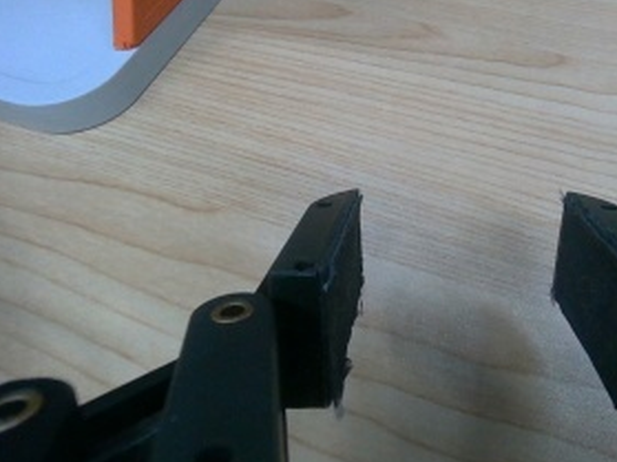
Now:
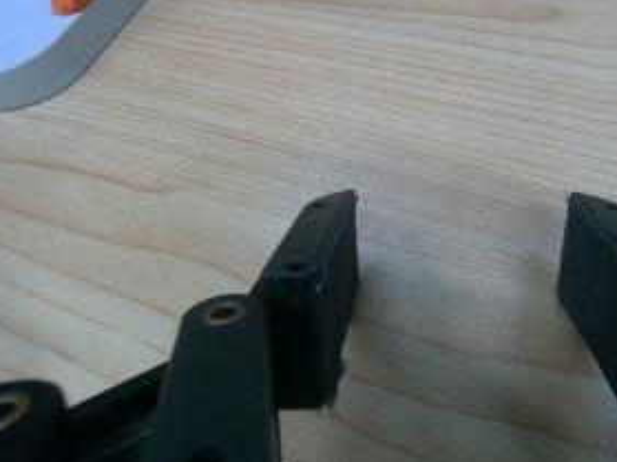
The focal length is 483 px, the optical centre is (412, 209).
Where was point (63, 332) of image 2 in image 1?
[123, 335]
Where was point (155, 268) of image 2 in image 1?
[205, 281]
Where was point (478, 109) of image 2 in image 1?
[492, 146]
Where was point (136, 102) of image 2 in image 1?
[184, 129]
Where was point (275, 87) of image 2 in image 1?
[310, 120]
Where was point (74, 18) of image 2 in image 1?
[132, 53]
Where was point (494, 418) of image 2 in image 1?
[505, 422]
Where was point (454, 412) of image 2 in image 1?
[470, 415]
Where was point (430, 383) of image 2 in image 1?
[449, 389]
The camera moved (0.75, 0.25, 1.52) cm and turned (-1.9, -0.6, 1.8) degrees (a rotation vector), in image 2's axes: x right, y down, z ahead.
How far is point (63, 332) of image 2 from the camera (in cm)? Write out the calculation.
Same point in image 1: (123, 335)
Lens distortion: small
Without the rotation = (123, 335) rotated by (1.9, 0.6, -1.8) degrees = (136, 326)
Disparity in x = 136 - 63 = 73 px
Pixels from centre = 136 - 412 = -276 px
Depth = (focal length · move right - pixels from centre · move ahead) / disparity = (483 · 0.75 - (-276) · 1.52) / 73 = (362.25 - (-419.52)) / 73 = 781.77 / 73 = 10.7 cm
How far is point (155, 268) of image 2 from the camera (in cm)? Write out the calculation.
Same point in image 1: (205, 281)
Lens distortion: small
Without the rotation = (205, 281) rotated by (1.9, 0.6, -1.8) degrees = (214, 271)
Disparity in x = 214 - 155 = 59 px
Pixels from centre = 214 - 412 = -198 px
Depth = (focal length · move right - pixels from centre · move ahead) / disparity = (483 · 0.75 - (-198) · 1.52) / 59 = (362.25 - (-300.96)) / 59 = 663.21 / 59 = 11.2 cm
